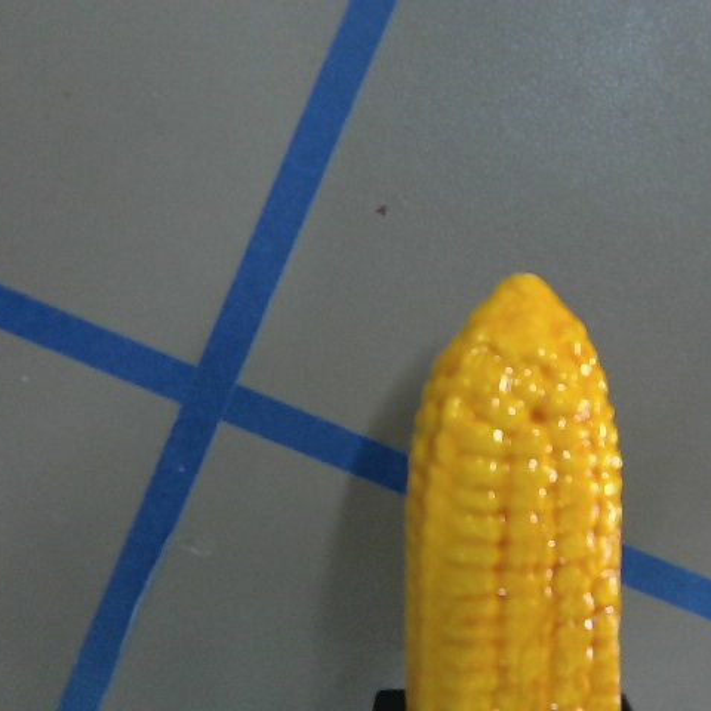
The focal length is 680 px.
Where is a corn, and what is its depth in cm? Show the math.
Location: (514, 488)
Opposite edges: (409, 492), (619, 492)
Apparent size = 619 - 409 = 210 px
True size ≈ 4.0 cm
Distance from the camera = focal length · true size / apparent size = 680 · 4.0 / 210 = 13.0 cm
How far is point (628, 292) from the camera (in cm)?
16.6
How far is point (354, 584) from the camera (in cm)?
17.1
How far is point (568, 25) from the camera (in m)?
0.16
